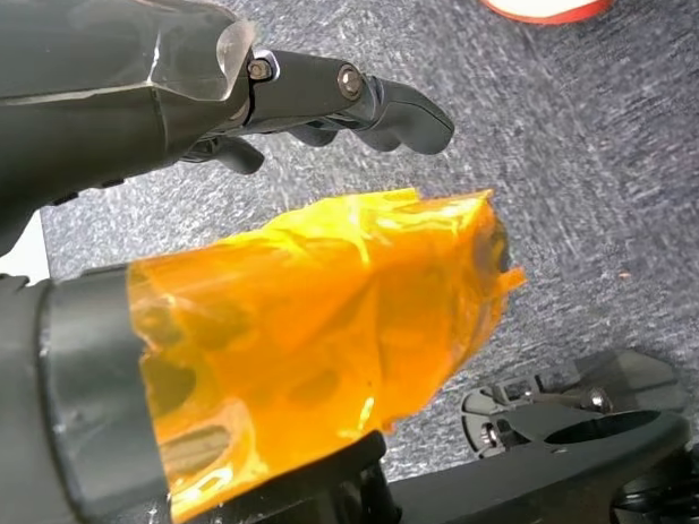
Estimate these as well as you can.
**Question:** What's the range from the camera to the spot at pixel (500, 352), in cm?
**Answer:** Around 60.3 cm.

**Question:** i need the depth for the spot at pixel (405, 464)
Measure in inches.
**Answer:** I'd estimate 26.4 in.

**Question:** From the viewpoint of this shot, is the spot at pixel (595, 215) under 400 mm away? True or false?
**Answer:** false

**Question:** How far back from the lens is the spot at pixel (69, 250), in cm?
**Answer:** 121.6 cm or so.

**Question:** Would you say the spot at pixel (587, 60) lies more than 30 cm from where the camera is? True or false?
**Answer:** true

